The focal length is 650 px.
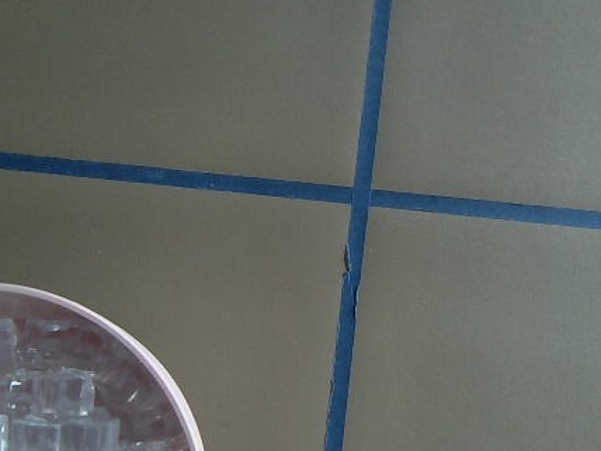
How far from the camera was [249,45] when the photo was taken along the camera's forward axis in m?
0.40

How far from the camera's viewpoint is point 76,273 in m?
0.39

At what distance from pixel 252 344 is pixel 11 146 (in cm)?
18.7

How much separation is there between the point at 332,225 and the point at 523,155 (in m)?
0.12

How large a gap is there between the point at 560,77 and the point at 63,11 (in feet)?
0.98

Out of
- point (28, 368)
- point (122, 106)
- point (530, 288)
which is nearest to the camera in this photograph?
point (28, 368)

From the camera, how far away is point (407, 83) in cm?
38.6

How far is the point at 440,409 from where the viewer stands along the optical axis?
1.194 ft

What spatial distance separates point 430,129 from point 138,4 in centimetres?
19.0

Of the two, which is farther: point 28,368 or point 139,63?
point 139,63

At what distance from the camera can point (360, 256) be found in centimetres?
37.7

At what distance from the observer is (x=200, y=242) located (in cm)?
38.4

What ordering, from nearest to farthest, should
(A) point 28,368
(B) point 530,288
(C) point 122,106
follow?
(A) point 28,368 < (B) point 530,288 < (C) point 122,106

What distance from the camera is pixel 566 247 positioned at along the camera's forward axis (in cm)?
36.9

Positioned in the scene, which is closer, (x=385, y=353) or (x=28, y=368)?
(x=28, y=368)

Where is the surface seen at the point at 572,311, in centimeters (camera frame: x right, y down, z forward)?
(15.6, 4.9, 36.5)

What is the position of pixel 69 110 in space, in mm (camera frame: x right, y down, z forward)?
(-138, -68, 399)

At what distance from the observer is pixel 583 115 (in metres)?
0.38

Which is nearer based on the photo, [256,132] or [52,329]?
[52,329]

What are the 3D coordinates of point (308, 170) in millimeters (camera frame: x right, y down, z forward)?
(5, -32, 384)

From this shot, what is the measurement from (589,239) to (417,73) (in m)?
0.14

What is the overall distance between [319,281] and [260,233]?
0.146 feet

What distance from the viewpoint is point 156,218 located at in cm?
38.8
